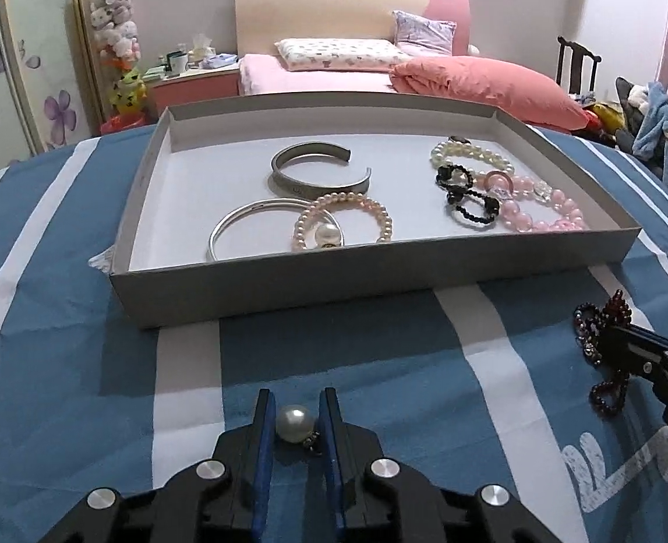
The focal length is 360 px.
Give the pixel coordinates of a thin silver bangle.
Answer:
(240, 226)

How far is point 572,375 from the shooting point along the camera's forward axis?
139 millimetres

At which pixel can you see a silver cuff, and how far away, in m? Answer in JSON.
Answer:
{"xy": [319, 168], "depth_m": 0.240}

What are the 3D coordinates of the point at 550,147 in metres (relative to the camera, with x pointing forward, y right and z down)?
(0.269, 0.196, -0.116)

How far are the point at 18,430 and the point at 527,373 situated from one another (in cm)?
22.2

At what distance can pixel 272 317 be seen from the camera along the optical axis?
0.490 ft

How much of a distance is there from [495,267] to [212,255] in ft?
0.459

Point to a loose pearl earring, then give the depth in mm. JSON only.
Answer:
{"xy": [296, 425], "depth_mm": 110}

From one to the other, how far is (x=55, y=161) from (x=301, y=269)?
12.24 inches

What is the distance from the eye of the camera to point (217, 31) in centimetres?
162.4

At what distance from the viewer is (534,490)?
10.1cm

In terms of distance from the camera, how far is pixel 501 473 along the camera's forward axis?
0.350ft

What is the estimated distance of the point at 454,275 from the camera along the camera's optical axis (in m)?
0.164

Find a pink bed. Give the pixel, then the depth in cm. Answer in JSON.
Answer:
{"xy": [308, 81], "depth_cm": 138.2}

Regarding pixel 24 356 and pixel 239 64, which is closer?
pixel 24 356

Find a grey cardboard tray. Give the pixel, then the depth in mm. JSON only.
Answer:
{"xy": [357, 282], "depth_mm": 149}

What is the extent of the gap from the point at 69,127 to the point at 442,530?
1.941 meters

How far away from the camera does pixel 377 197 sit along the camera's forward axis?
221 mm

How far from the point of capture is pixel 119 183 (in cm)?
22.6

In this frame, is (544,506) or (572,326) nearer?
(544,506)

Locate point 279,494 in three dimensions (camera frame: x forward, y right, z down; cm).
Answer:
(9.8, -1.6, 7.1)

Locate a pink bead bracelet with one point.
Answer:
[543, 212]

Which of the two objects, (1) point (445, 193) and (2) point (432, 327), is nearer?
(2) point (432, 327)
